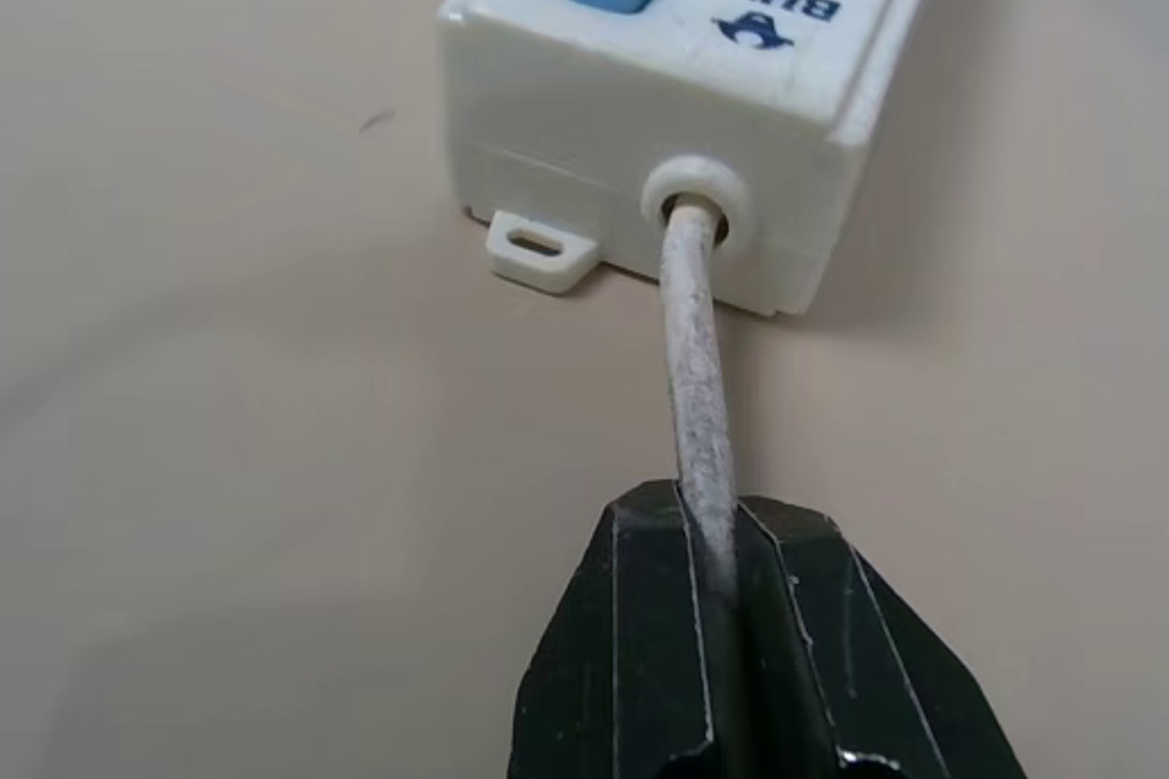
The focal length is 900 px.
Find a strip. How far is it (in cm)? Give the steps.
Position in the image: (695, 46)
Edge pixels: (446, 101), (884, 101)
Apparent size = 884 − 446 = 438 px
Real size ≈ 6.2 cm
Distance from the camera = focal length × real size ÷ apparent size = 900 × 6.2 ÷ 438 = 12.7 cm
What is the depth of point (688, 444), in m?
0.093
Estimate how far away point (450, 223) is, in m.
0.147
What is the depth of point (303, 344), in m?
0.130
